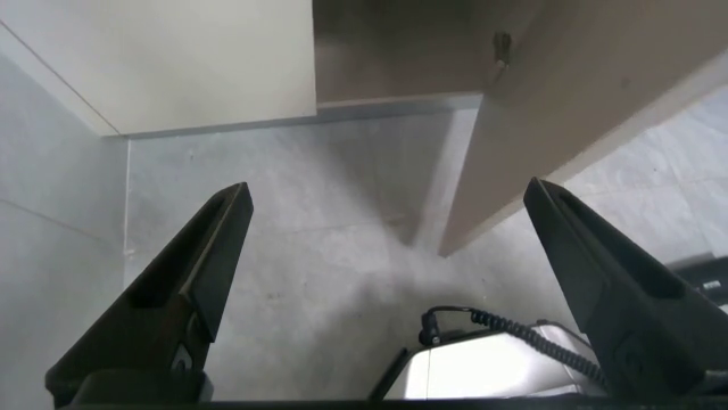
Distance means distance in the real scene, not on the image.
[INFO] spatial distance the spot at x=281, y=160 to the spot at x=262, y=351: 16 inches.
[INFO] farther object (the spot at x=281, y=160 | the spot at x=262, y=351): The spot at x=281, y=160.
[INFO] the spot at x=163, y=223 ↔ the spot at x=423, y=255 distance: 22 inches.
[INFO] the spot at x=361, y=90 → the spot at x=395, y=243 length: 13 inches.
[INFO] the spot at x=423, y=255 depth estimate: 32 inches.
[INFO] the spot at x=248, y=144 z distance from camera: 33 inches.
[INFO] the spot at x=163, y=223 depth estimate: 30 inches.
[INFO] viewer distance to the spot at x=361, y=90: 30 inches.
